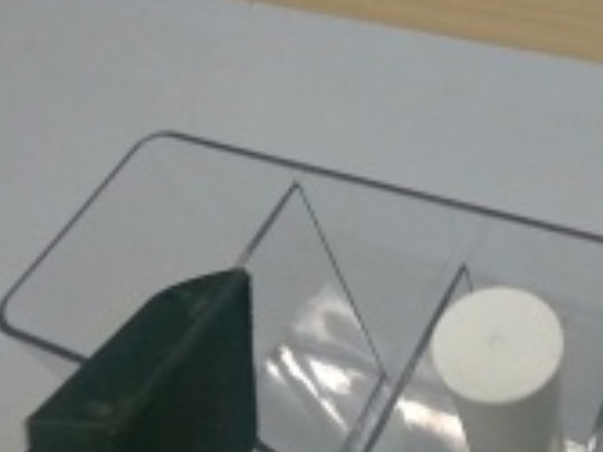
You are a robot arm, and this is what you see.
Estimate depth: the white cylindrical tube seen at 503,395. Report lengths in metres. approximately 0.142 m
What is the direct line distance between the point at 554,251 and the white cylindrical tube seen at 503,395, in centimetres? approximately 3.3 cm
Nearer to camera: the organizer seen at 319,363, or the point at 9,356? the organizer seen at 319,363
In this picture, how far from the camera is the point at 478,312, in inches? approximately 6.1 in
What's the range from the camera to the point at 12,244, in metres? approximately 0.364 m
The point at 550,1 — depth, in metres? approximately 0.390 m
